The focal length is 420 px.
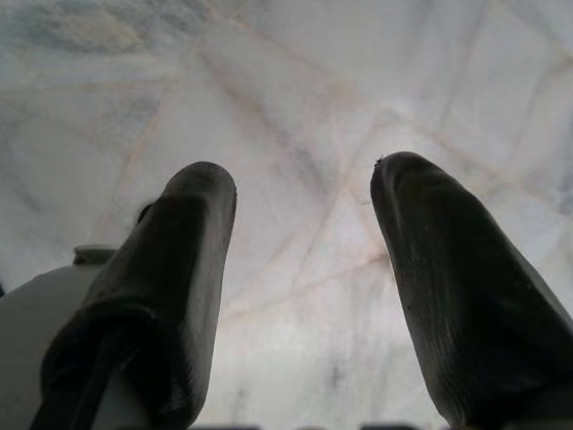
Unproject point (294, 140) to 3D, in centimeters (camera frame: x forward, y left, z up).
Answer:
(62.7, -1.1, 11.4)

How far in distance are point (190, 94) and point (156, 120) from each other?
0.205ft

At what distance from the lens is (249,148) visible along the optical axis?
0.616m

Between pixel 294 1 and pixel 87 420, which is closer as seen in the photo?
pixel 87 420

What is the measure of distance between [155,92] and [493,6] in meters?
0.569

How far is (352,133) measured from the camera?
0.643 metres

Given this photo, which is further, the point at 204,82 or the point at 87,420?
the point at 204,82

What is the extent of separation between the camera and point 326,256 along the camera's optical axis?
2.142 feet

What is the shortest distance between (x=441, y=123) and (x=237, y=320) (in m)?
0.455

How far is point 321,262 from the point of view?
0.652 meters

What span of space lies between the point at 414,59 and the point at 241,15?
0.919 ft

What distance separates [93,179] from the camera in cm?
58.3

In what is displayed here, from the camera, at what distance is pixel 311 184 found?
0.638 m

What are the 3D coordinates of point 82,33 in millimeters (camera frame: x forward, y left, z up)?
(568, 286, 255)

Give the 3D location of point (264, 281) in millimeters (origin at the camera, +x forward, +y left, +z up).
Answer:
(637, 34, -101)

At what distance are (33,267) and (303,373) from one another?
0.430 meters

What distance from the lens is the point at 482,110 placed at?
67.9 centimetres

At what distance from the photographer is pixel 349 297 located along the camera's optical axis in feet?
2.184

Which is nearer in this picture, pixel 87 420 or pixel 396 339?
pixel 87 420

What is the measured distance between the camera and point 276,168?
2.054 feet

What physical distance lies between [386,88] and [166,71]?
0.337m
